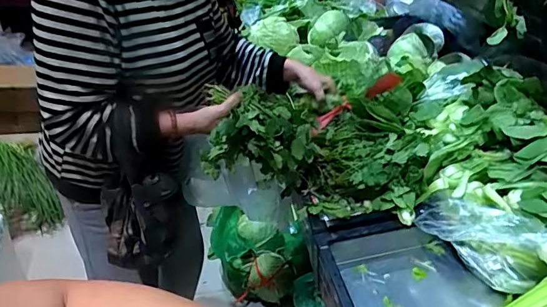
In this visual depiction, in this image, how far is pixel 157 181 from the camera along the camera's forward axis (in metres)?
0.850

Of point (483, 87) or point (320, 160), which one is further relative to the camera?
point (320, 160)

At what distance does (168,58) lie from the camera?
2.734ft

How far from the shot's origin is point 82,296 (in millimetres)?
314

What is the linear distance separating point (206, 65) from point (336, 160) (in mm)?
358

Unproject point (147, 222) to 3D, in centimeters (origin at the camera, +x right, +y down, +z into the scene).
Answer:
(-24.5, 13.4, 83.0)

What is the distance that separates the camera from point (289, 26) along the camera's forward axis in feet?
5.680

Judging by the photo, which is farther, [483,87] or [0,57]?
[0,57]

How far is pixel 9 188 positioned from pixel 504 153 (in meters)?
2.069

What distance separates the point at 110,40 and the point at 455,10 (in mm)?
1412

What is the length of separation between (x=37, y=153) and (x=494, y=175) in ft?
6.968

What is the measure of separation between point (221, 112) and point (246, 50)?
0.363 meters

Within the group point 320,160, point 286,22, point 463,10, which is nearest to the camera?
point 320,160

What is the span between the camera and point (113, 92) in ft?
2.496

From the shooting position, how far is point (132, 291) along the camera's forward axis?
32.6 cm

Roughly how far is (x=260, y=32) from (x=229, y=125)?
1.010 metres

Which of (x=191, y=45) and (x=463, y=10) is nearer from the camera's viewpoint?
(x=191, y=45)

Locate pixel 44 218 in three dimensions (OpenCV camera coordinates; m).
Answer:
(-1.104, 0.314, 2.061)

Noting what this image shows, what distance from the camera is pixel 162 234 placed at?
850mm

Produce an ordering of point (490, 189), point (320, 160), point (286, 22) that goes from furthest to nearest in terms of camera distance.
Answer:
point (286, 22), point (320, 160), point (490, 189)

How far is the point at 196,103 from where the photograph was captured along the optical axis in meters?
0.898

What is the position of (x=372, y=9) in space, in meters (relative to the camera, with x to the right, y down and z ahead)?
(0.530, -0.770, 2.293)

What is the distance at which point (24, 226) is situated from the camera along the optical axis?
203.6cm
